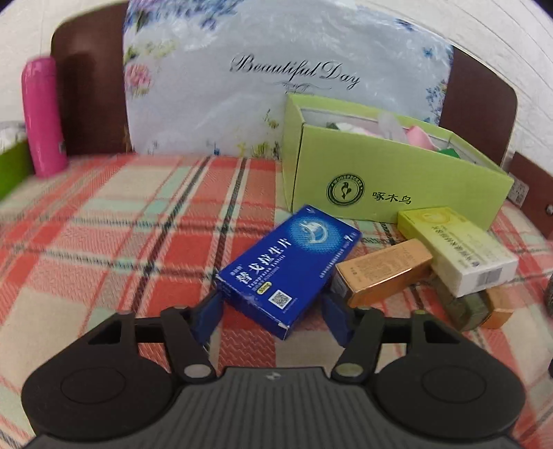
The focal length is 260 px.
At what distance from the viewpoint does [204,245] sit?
0.650ft

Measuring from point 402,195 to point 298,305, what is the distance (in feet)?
0.53

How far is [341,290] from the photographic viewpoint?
153 mm

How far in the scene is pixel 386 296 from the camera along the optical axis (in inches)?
6.72

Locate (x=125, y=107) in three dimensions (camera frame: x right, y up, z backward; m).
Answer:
(-0.217, 0.186, -0.301)

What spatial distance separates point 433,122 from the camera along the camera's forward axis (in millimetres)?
326

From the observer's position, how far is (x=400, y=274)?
0.504 ft

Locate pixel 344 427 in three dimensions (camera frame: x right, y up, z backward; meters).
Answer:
(0.015, -0.040, -0.040)

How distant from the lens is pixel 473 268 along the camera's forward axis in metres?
0.13

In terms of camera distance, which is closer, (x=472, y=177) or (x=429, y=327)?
(x=429, y=327)

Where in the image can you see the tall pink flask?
(43,115)

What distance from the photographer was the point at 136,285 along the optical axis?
16.0 centimetres

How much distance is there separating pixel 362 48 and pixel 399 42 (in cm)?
6.2

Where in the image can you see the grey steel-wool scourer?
(549, 293)

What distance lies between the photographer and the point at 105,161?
1.029 ft

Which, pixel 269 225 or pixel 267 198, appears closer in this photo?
pixel 269 225

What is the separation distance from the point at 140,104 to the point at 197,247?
258 millimetres

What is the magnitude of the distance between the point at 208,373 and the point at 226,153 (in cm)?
34.5
